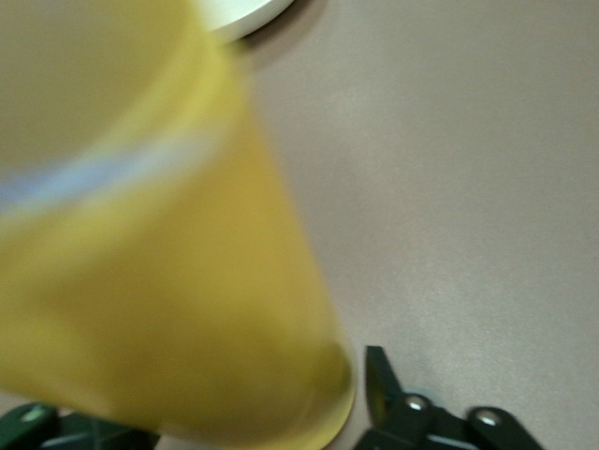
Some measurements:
> How far away from the viewer does the spot at pixel [518, 271] sit?
15.8 centimetres
> Could you estimate how far the spot at pixel [110, 380] is from the camera?
6.8 centimetres
> Give me the depth of the spot at pixel [294, 56].
27.5 centimetres
